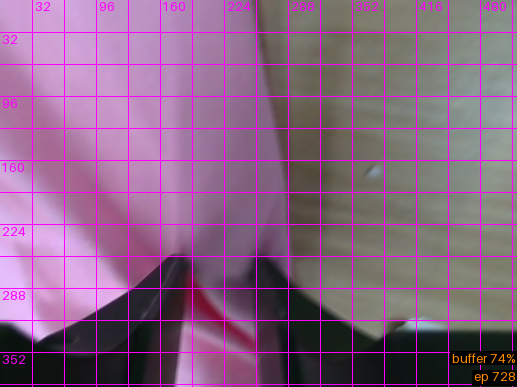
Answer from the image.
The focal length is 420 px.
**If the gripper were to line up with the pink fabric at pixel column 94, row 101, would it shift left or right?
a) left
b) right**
a

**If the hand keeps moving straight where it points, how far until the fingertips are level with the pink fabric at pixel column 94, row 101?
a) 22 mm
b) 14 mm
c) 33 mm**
c

